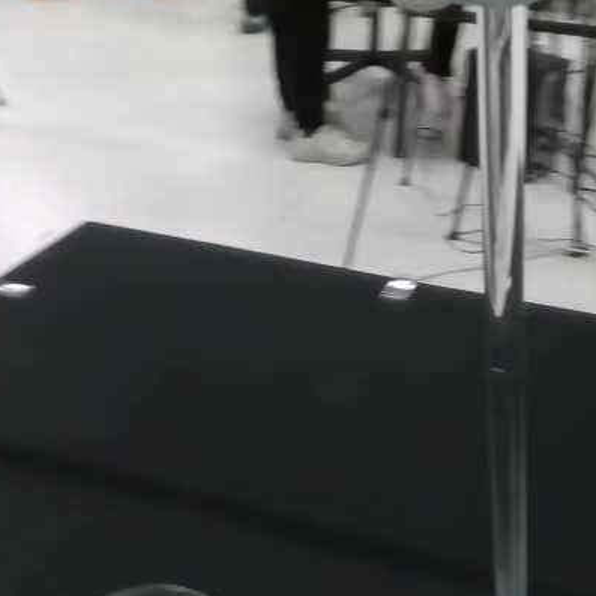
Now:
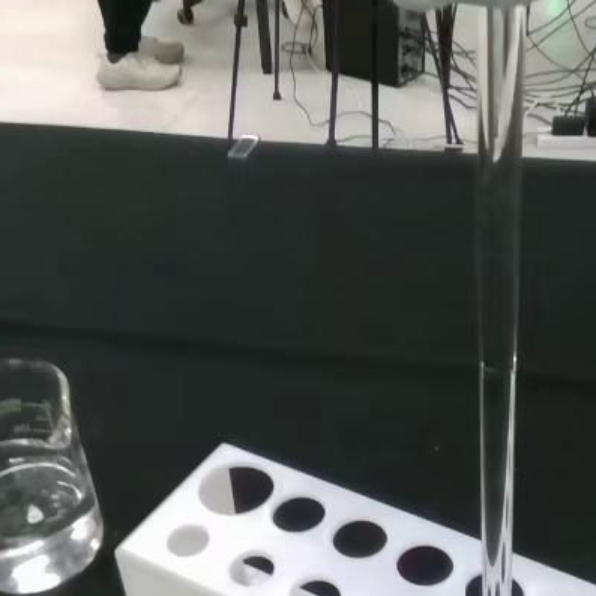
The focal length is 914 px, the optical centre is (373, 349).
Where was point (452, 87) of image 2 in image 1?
[583, 189]
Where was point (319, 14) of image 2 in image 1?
[456, 103]
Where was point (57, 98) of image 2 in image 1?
[193, 163]
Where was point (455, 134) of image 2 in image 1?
[579, 238]
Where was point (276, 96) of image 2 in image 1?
[404, 182]
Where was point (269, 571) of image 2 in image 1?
out of view
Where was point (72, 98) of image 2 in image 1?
[208, 164]
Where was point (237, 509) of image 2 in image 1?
out of view
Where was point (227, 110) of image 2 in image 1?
[354, 190]
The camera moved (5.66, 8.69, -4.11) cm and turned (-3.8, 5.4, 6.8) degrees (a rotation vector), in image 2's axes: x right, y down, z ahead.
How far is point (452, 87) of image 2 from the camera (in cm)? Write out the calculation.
Match in image 1: (583, 189)
Lens distortion: small
Without the rotation = (583, 189) rotated by (3.8, -5.4, -6.8) degrees = (473, 110)
Disparity in y = 110 - 87 = 23 px
Pixels from centre = 110 - 349 = -239 px
Depth = (focal length × move down - pixels from centre × move ahead) / disparity = (914 × 8.69 - (-239) × (-4.11)) / 23 = (7942.66 - 982.29) / 23 = 6960.37 / 23 = 302.6 cm
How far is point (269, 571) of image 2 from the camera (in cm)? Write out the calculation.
Match in image 1: out of view, so can't triangulate
Depth ≈ 36.3 cm
